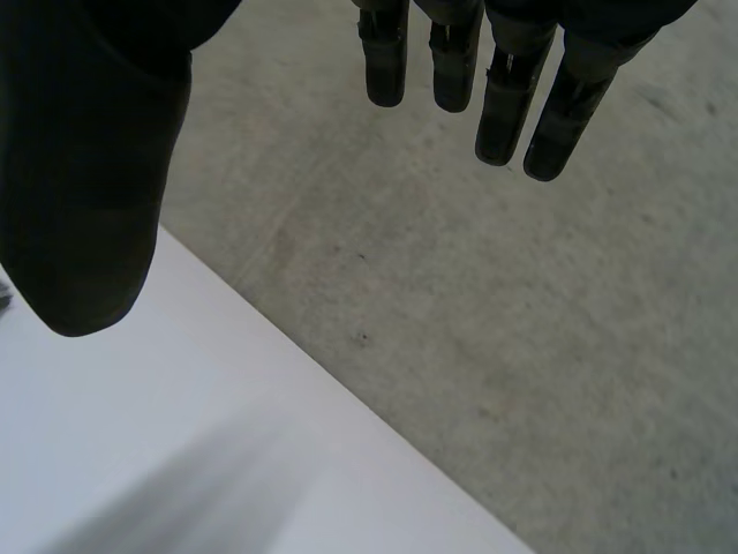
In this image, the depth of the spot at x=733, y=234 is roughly 565 millimeters.
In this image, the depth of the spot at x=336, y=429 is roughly 571 millimeters.
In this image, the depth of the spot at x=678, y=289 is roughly 581 millimeters.
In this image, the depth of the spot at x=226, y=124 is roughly 696 millimeters.
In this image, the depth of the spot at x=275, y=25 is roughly 670 millimeters.
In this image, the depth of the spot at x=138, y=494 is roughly 323 millimeters.
